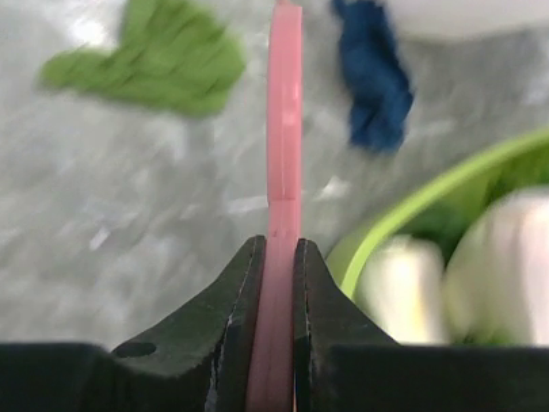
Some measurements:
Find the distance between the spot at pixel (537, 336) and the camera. 10.1 in
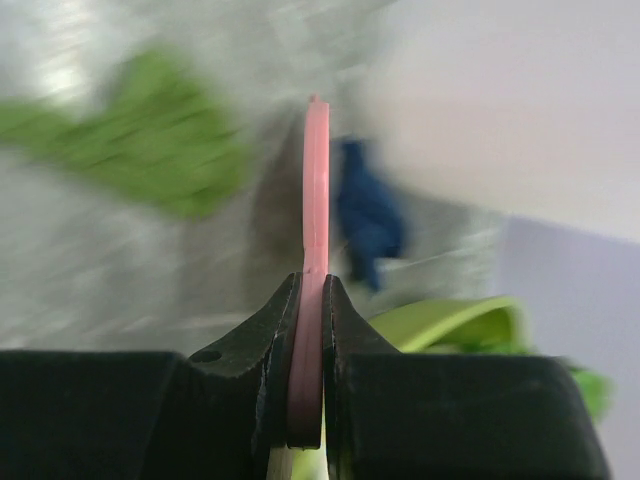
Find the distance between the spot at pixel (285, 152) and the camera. 10.0 in
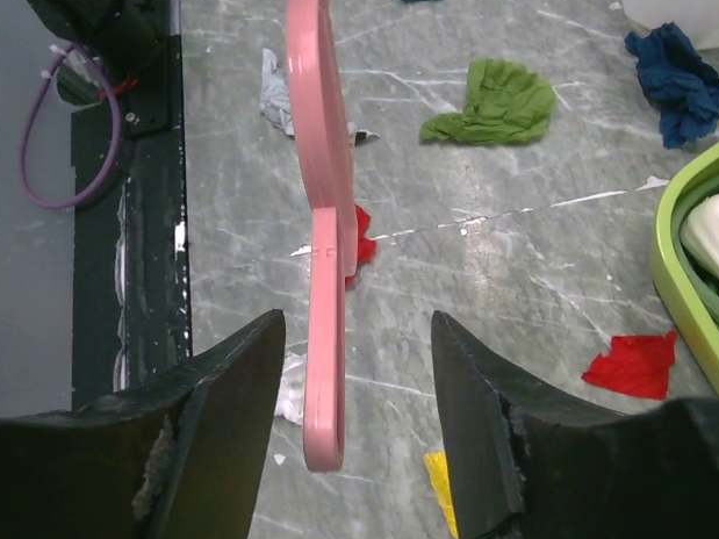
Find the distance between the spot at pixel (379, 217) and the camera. 16.1 in
